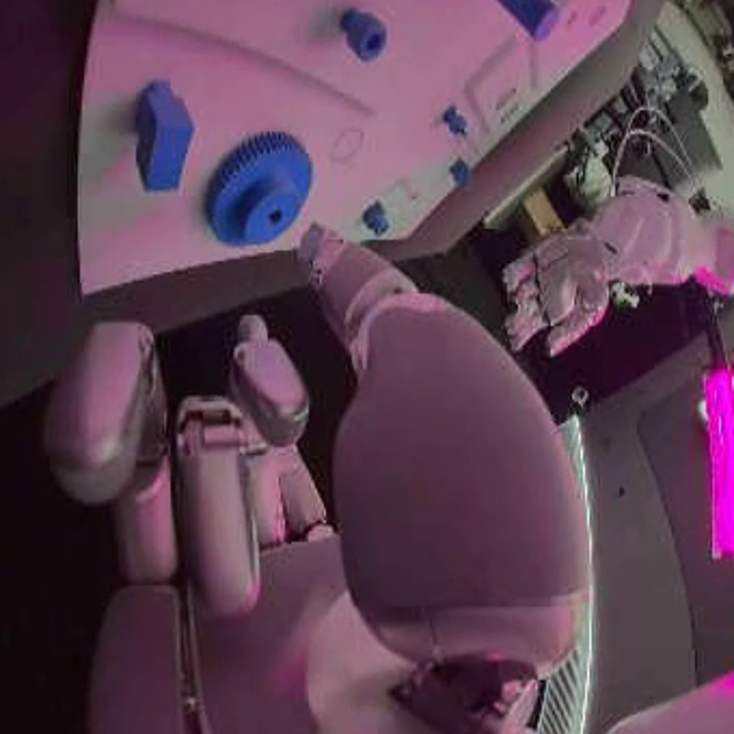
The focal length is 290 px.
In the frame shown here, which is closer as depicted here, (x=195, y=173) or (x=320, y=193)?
(x=195, y=173)

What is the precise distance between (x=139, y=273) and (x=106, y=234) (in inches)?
1.45

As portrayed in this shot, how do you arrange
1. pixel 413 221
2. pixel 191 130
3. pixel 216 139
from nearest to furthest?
pixel 191 130
pixel 216 139
pixel 413 221

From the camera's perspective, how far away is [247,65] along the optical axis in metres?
0.083

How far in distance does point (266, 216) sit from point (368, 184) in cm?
11.6

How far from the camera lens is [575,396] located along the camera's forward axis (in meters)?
2.658

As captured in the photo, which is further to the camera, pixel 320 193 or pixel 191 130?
pixel 320 193

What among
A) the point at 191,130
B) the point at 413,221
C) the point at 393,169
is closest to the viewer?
the point at 191,130

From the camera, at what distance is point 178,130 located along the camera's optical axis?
0.064 metres

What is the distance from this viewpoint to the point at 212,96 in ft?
0.273

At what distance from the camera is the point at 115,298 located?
0.127 metres

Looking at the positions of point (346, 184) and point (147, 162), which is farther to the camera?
point (346, 184)

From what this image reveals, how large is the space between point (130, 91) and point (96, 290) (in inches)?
3.63

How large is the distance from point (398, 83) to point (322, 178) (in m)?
0.070

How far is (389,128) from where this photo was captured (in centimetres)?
17.5

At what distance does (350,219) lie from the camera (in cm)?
25.7

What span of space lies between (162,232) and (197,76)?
7.0 centimetres

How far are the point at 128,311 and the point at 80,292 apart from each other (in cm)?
4.0

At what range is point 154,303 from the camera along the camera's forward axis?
0.160 m

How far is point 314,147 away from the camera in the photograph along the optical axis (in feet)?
0.488

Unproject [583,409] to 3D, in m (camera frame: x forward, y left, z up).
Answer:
(2.603, -2.294, -0.346)

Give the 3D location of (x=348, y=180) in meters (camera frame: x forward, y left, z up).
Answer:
(0.200, 0.012, 0.112)

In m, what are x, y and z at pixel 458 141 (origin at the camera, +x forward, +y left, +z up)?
(0.250, -0.094, 0.178)
